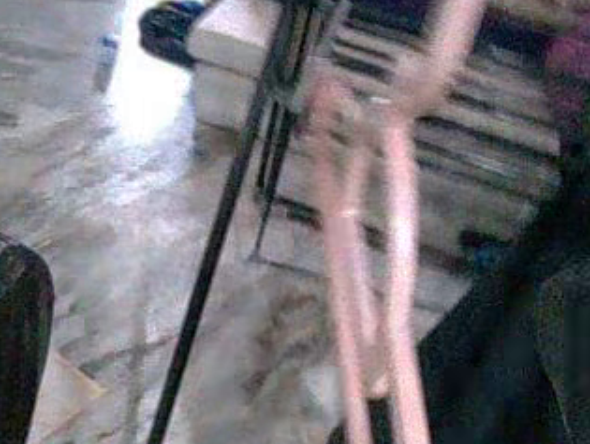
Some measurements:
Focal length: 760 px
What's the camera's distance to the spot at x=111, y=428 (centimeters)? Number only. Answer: 93.9
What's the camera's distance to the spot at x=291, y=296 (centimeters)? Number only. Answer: 122.9
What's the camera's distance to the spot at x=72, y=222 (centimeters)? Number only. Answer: 122.9
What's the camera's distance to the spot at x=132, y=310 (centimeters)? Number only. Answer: 110.6
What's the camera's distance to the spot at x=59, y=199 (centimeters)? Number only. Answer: 126.3
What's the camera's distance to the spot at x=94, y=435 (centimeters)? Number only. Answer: 92.5
